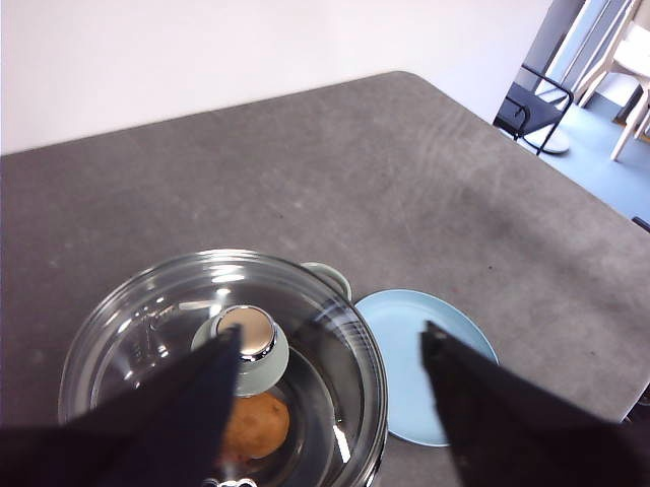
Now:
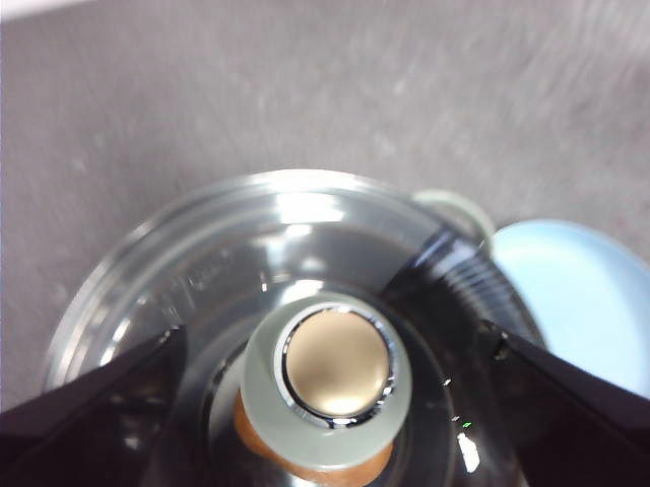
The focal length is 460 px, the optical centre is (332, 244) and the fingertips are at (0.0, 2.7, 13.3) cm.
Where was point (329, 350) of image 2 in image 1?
[241, 326]
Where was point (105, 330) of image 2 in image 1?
[100, 347]
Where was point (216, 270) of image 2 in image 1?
[168, 316]
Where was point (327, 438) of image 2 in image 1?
[245, 375]
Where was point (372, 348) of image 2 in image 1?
[264, 325]
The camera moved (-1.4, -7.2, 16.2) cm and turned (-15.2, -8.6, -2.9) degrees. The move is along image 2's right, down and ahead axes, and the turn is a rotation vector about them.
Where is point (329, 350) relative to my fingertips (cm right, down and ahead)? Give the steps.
Same point in image 1: (241, 326)
Lens distortion: small
Corrected for the turn = (241, 326) rotated by (15.2, 8.6, 2.9) degrees = (311, 200)
Shift in y = 200 − 350 = -150 px
Pixels from centre = 200 − 244 = -44 px
Depth = (focal length × move down − pixels from centre × move ahead) / shift = (460 × (-7.2) − (-44) × 16.2) / (-150) = (-3312 − (-712.8)) / (-150) = -2599.2 / (-150) = 17.3 cm
Right of the camera = (x − centre x) × depth / focal length = (329 − 332) × 17.3 / 460 = -0.1 cm
Down from the camera = (y − centre y) × depth / focal length = (350 − 244) × 17.3 / 460 = 4.0 cm
From the fingertips = (right, down, depth) − fingertips = (-0.1, 4.0, 17.3) − (0.0, 2.7, 13.3) = (-0.1, 1.3, 4.0) cm
Would the fingertips close on that exact spot? no
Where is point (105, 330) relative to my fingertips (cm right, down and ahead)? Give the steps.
Same point in image 1: (100, 347)
Lens distortion: small
Corrected for the turn = (100, 347) rotated by (15.2, 8.6, 2.9) degrees = (183, 212)
Shift in y = 212 − 330 = -118 px
Pixels from centre = 212 − 244 = -32 px
Depth = (focal length × move down − pixels from centre × move ahead) / shift = (460 × (-7.2) − (-32) × 16.2) / (-118) = (-3312 − (-518.4)) / (-118) = -2793.6 / (-118) = 23.7 cm
Right of the camera = (x − centre x) × depth / focal length = (105 − 332) × 23.7 / 460 = -11.7 cm
Down from the camera = (y − centre y) × depth / focal length = (330 − 244) × 23.7 / 460 = 4.4 cm
From the fingertips = (right, down, depth) − fingertips = (-11.7, 4.4, 23.7) − (0.0, 2.7, 13.3) = (-11.7, 1.7, 10.4) cm
Would the fingertips close on that exact spot? no
